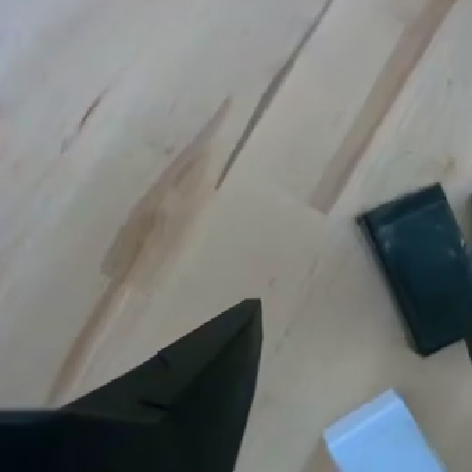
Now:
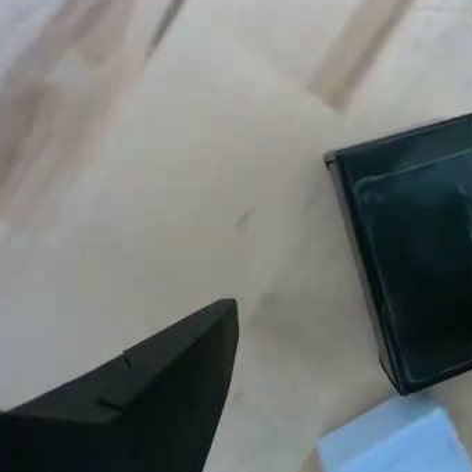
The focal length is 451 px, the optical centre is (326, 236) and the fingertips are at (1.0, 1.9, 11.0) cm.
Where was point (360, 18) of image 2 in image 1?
[337, 159]
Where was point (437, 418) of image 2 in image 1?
[398, 404]
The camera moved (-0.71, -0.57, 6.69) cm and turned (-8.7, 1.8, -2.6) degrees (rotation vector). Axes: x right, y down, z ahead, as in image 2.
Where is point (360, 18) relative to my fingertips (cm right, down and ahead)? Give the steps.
Same point in image 1: (337, 159)
Lens distortion: small
Corrected for the turn = (337, 159) rotated by (8.7, -1.8, 2.6) degrees = (328, 86)
Disparity in y = 86 − 18 = 68 px
Pixels from centre = 86 − 236 = -150 px
Depth = (focal length × move down − pixels from centre × move ahead) / disparity = (451 × (-0.57) − (-150) × 6.69) / 68 = (-257.07 − (-1003.5)) / 68 = 746.43 / 68 = 11.0 cm
Right of the camera = (x − centre x) × depth / focal length = (360 − 326) × 11.0 / 451 = 0.8 cm
Down from the camera = (y − centre y) × depth / focal length = (18 − 236) × 11.0 / 451 = -5.3 cm
From the fingertips = (right, down, depth) − fingertips = (0.8, -5.3, 11.0) − (1.0, 1.9, 11.0) = (-0.2, -7.2, 0.0) cm
Would the fingertips close on that exact spot? no
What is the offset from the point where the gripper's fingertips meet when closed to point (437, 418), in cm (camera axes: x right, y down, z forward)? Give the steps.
Same point in image 1: (398, 404)
Lens distortion: small
Corrected for the turn = (398, 404) rotated by (8.7, -1.8, 2.6) degrees = (375, 332)
Disparity in y = 332 − 418 = -86 px
Pixels from centre = 332 − 236 = 96 px
Depth = (focal length × move down − pixels from centre × move ahead) / disparity = (451 × (-0.57) − 96 × 6.69) / (-86) = (-257.07 − 642.24) / (-86) = -899.31 / (-86) = 10.5 cm
Right of the camera = (x − centre x) × depth / focal length = (437 − 326) × 10.5 / 451 = 2.6 cm
Down from the camera = (y − centre y) × depth / focal length = (418 − 236) × 10.5 / 451 = 4.2 cm
From the fingertips = (right, down, depth) − fingertips = (2.6, 4.2, 10.5) − (1.0, 1.9, 11.0) = (1.6, 2.3, -0.5) cm
Would the fingertips close on that exact spot? no
